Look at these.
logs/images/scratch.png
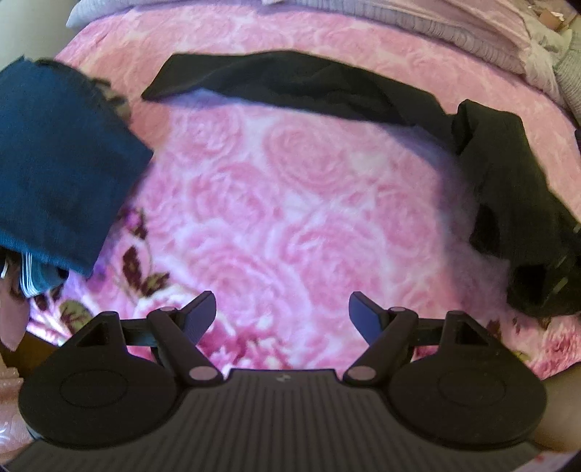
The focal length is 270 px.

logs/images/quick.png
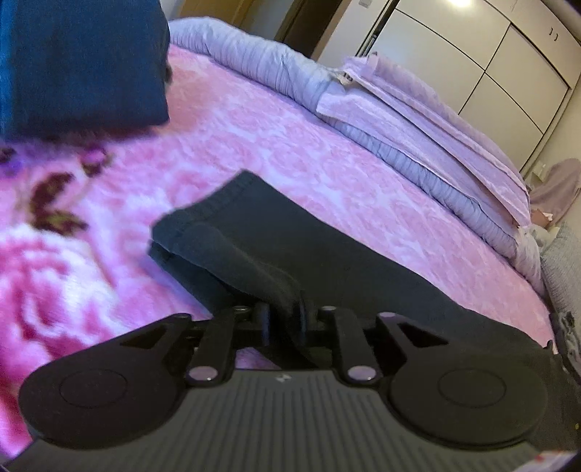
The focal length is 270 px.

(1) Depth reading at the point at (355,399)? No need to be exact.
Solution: 2 inches
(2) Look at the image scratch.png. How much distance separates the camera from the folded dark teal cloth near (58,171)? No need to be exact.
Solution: 8 inches
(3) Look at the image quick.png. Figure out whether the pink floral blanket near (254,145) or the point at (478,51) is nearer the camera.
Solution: the pink floral blanket near (254,145)
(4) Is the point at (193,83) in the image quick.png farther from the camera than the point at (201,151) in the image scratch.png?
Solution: yep
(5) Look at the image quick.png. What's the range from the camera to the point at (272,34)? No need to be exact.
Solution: 110 inches
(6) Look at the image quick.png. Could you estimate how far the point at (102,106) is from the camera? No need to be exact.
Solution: 7 inches
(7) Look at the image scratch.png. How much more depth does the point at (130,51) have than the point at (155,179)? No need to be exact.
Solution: 4 inches
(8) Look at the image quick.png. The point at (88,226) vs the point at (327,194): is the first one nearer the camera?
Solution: yep
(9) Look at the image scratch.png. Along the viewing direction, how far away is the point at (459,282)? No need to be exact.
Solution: 12 inches
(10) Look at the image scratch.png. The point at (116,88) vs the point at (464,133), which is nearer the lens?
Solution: the point at (464,133)
